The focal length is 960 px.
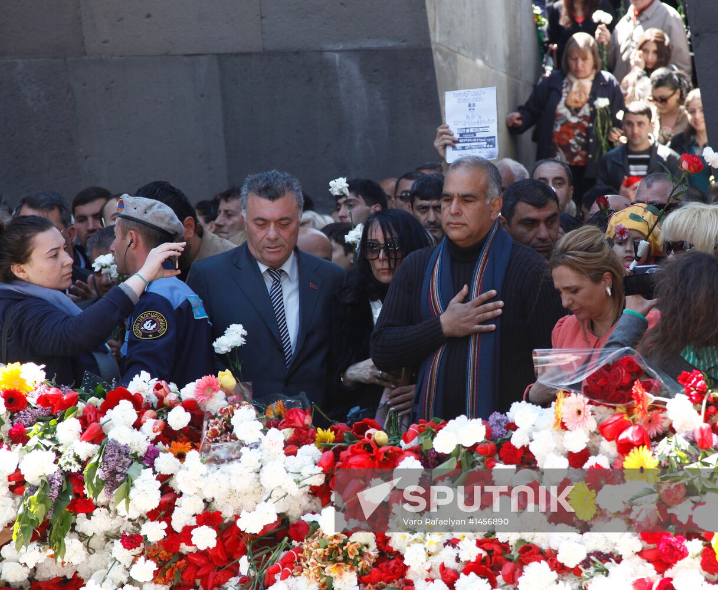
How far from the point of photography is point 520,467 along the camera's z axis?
2.87m

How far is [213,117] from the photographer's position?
7.88 metres

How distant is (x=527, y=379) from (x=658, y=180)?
5.78ft

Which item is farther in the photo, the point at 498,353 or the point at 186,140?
the point at 186,140

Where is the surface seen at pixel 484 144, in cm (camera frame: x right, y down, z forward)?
(73, -88, 563)

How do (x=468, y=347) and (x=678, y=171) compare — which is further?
(x=678, y=171)

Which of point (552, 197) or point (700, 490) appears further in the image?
point (552, 197)

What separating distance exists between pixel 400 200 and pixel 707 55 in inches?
89.2

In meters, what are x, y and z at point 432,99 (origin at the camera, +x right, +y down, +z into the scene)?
(0.59, -1.56, 7.69)

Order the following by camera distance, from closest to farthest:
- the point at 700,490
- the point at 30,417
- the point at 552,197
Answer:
1. the point at 700,490
2. the point at 30,417
3. the point at 552,197

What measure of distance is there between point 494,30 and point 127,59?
3.48 m

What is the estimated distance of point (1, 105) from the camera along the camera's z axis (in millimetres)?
7715

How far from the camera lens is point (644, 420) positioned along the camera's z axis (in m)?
2.70

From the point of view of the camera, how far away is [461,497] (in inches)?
113

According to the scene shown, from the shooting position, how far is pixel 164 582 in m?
3.15

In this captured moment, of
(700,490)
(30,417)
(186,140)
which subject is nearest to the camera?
(700,490)

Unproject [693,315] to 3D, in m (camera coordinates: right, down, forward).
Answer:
(0.96, 0.06, 2.76)

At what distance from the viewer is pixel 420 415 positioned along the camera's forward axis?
389 cm

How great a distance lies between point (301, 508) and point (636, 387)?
112 cm

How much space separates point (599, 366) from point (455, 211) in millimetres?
1313

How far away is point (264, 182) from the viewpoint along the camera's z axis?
14.7 ft

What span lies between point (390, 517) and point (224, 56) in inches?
223

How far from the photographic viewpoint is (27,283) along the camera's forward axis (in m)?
4.23
